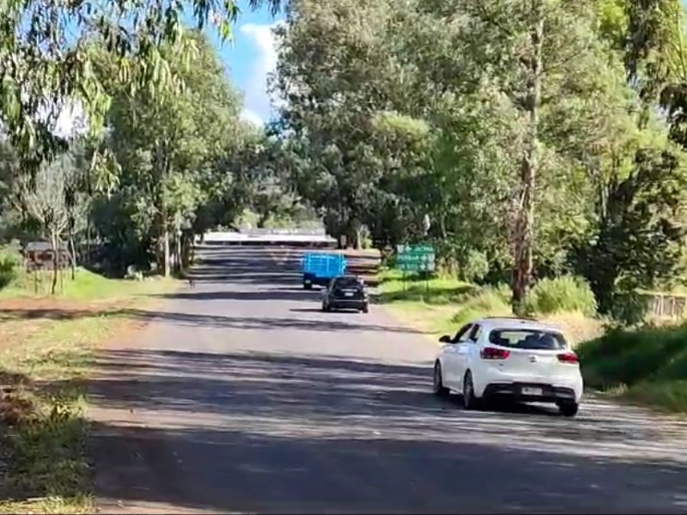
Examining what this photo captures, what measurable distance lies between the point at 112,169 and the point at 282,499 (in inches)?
274

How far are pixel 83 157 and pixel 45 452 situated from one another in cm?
1116

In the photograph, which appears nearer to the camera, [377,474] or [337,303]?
[377,474]

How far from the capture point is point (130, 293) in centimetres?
6744

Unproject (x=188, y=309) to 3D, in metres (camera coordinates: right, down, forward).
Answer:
(-5.95, 1.99, 53.81)

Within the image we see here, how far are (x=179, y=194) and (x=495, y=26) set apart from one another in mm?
40173

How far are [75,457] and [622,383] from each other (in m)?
15.7

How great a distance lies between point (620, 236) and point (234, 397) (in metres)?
30.4

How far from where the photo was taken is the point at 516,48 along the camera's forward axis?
4209cm

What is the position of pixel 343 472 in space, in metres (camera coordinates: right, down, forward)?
(0.00, 2.32, 15.12)

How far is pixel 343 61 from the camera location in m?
70.1

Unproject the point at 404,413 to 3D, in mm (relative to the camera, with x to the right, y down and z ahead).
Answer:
(949, 2444, 22000)

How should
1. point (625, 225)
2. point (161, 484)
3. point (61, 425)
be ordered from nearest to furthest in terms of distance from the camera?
point (161, 484) < point (61, 425) < point (625, 225)

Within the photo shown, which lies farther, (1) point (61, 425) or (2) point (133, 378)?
(2) point (133, 378)

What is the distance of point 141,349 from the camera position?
3478cm

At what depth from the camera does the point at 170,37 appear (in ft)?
51.6

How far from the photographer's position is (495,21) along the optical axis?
138 feet

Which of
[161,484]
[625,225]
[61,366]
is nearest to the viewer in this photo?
[161,484]

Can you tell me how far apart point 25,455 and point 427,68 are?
104ft

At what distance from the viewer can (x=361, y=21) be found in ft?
217

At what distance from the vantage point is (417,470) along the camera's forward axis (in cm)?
1534

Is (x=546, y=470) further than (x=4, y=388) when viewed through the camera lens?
No

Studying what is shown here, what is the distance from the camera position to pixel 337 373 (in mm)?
29484
